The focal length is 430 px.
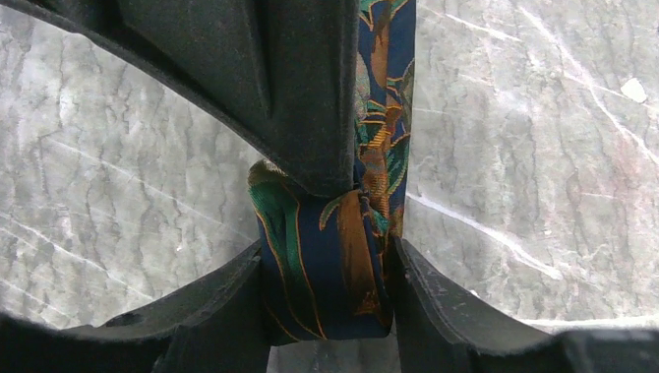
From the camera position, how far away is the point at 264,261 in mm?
120

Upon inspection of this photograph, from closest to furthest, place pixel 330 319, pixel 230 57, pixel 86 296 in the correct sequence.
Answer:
1. pixel 230 57
2. pixel 330 319
3. pixel 86 296

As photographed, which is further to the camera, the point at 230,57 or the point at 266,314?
the point at 266,314

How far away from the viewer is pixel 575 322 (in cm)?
14.4

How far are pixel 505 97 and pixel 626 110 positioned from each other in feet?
0.158

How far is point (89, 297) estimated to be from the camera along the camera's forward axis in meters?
0.155

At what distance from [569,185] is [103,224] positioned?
0.175 metres

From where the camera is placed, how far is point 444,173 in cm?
15.8

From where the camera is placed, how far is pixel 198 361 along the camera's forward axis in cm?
7.2

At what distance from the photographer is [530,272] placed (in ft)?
0.488

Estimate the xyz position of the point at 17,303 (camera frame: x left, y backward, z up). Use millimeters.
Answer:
(111, -156, -42)

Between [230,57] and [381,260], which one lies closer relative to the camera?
[230,57]

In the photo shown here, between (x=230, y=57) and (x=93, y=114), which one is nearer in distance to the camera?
(x=230, y=57)

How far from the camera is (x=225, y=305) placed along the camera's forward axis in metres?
0.087

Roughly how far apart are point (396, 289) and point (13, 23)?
0.610 ft

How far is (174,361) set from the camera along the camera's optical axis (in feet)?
0.207

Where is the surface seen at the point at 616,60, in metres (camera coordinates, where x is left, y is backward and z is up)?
(-0.116, -0.164, 0.051)

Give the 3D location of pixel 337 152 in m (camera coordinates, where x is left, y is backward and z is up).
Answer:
(-0.002, -0.102, 0.008)

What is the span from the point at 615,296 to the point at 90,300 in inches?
7.43

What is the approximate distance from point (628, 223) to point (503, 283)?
0.053m

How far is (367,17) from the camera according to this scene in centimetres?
14.5

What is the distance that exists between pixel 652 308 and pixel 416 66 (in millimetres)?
125

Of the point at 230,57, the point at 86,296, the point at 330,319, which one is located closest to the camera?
the point at 230,57
